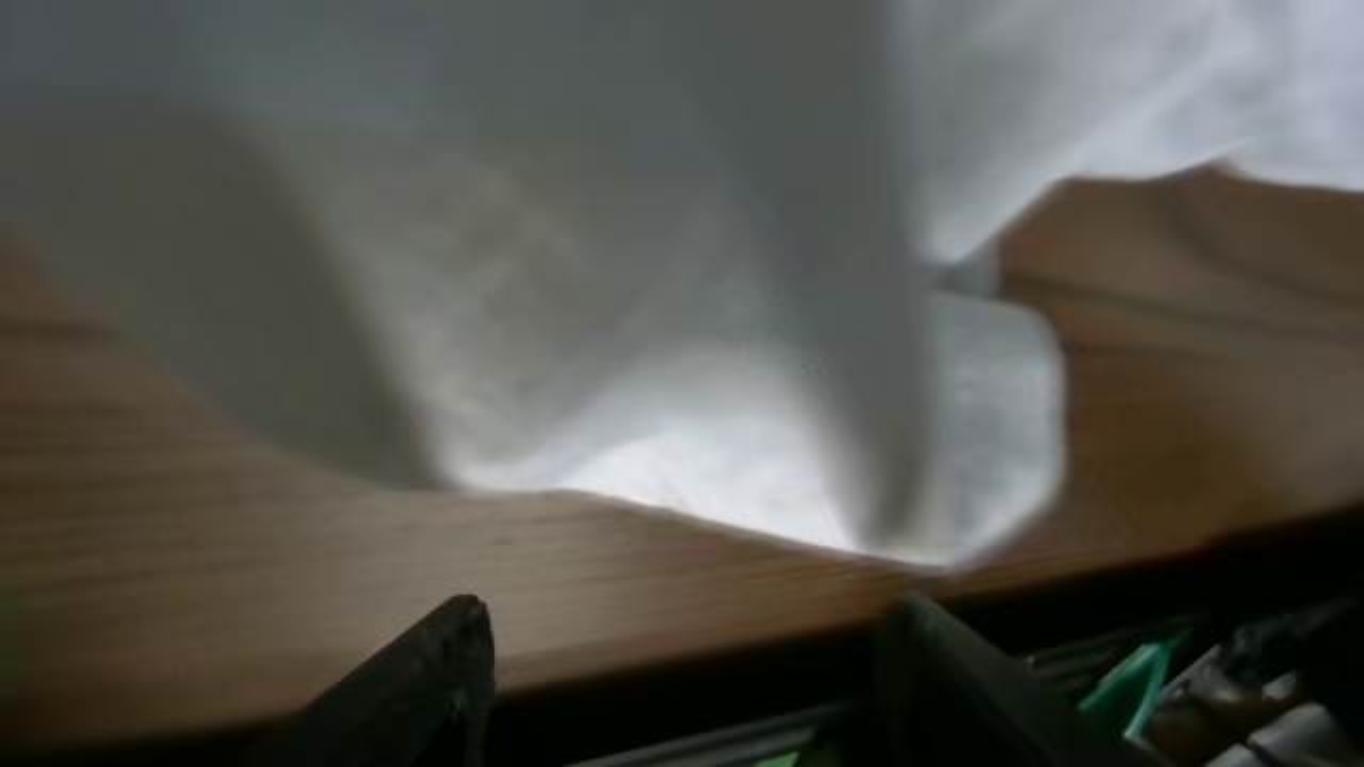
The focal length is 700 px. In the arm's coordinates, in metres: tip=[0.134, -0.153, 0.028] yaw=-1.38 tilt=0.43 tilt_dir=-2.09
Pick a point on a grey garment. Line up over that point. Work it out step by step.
Grey garment: pixel (533, 241)
Spot straight below the gripper: (607, 424)
Error right in the picture ≈ -0.008 m
Error up in the picture ≈ 0.039 m
Picture right, in the arm's axes = (cos(yaw), sin(yaw)) = (cos(-1.38), sin(-1.38)) = (0.190, -0.982)
Picture up, in the arm's axes = (-sin(yaw), cos(yaw)) = (0.982, 0.190)
Move = error right × picture right + error up × picture up = -0.008 × (0.190, -0.982) + 0.039 × (0.982, 0.190) = (0.037, 0.015) m
New position = tip + move = (0.134, -0.153) + (0.037, 0.015) = (0.171, -0.138) m
Length of the move = √(0.037² + 0.015²) = 0.040 m
Lined up before the move (within 0.02 m)? 0.040 ≥ 0.02, so no
